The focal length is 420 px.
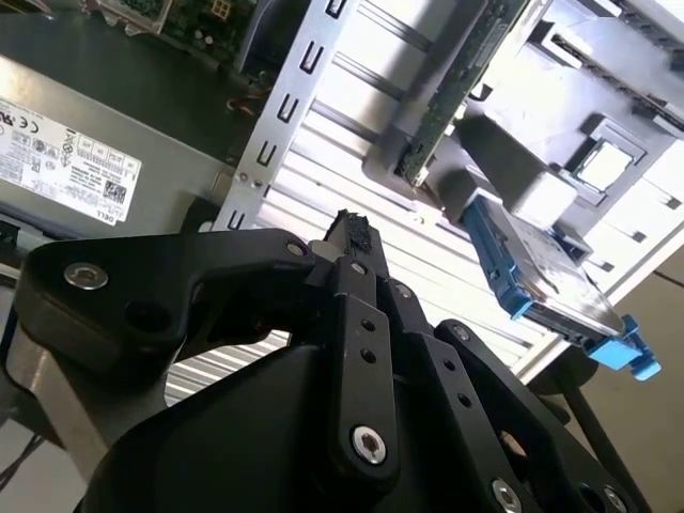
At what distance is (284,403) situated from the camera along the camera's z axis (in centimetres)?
7.1

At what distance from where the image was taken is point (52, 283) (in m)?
0.066

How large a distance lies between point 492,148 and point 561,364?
157.4 centimetres

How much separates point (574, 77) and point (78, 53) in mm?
332

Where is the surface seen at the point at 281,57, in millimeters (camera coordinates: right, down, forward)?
(-26, -87, 184)

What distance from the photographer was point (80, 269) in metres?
0.071

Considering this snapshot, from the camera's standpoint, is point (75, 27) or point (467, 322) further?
point (467, 322)

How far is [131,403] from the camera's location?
6.6cm

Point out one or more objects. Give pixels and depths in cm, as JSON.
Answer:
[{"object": "thin greenish strip", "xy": [453, 91], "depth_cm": 27.6}]

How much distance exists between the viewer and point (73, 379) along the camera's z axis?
65 mm

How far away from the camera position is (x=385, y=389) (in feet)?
0.246

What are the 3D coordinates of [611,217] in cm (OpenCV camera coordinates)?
(25.2, -3.5, 39.0)

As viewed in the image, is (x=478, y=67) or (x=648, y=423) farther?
(x=648, y=423)

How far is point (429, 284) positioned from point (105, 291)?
15.22 inches

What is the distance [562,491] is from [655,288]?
5.761 feet

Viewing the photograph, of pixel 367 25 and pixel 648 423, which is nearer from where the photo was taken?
pixel 367 25

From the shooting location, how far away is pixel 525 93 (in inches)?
12.84

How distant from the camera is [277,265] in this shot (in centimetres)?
10.1
